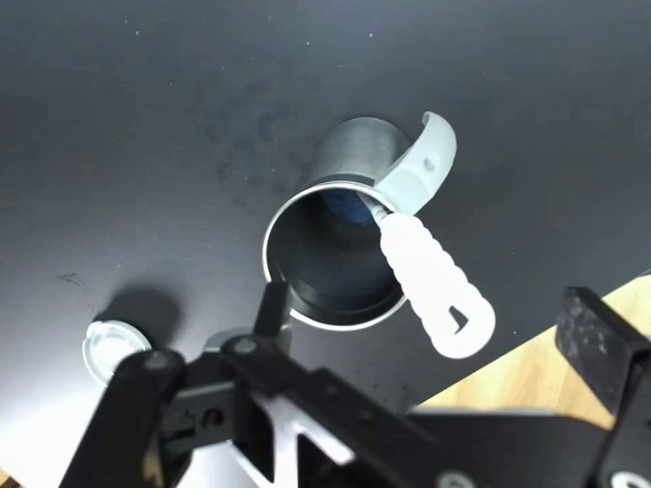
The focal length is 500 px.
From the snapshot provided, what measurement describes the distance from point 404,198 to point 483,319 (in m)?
0.112

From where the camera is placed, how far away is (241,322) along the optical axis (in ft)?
1.835

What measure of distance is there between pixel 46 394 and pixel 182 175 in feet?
1.185

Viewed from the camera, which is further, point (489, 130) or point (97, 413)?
point (489, 130)

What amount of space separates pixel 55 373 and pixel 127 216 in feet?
0.807

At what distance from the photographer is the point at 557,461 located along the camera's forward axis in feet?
0.273

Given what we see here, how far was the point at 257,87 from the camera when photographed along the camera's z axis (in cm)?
46.4

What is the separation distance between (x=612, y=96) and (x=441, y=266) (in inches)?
13.75

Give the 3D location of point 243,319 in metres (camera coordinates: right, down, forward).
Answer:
(-0.091, 0.085, 0.557)

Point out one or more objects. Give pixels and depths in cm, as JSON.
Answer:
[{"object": "white stick", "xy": [439, 288], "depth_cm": 17.0}, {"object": "pale side handle", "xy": [418, 173], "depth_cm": 25.6}, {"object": "small whitish disc", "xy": [112, 348], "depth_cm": 57.6}]

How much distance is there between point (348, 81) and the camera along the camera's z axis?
45.2cm

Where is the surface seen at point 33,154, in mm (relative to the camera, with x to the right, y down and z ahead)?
(-301, -93, 519)

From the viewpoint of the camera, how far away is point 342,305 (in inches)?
11.84

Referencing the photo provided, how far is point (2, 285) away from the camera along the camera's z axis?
584mm

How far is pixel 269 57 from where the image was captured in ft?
1.488

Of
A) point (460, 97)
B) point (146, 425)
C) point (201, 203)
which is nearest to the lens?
point (146, 425)

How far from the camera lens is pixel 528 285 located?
0.497 meters

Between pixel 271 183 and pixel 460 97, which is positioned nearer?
pixel 460 97
